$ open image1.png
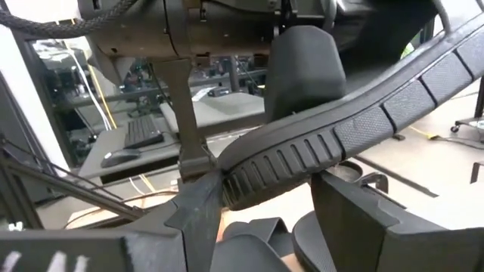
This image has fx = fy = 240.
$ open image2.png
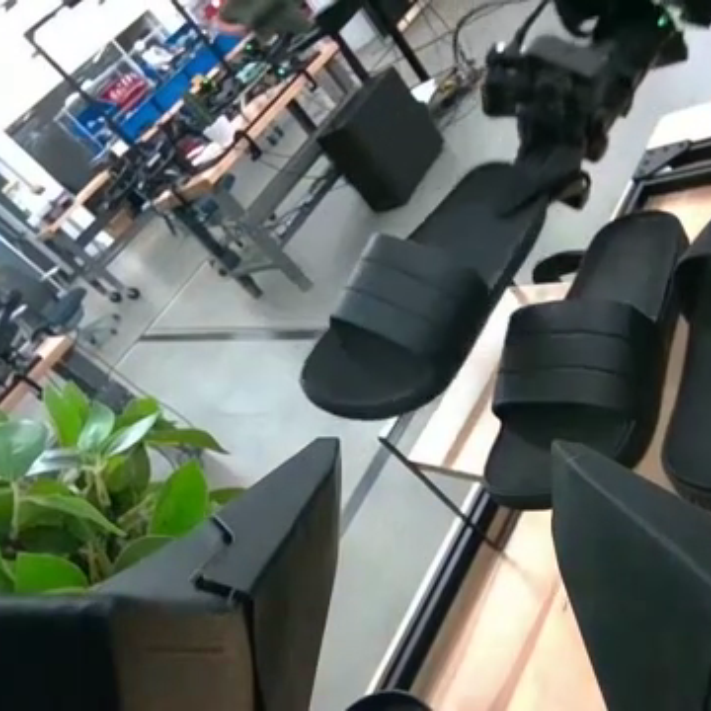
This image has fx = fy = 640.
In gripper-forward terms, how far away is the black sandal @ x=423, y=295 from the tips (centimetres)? 26.0 centimeters
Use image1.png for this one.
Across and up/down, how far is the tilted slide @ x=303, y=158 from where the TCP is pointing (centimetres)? right 1.2 centimeters, up 1.4 centimeters
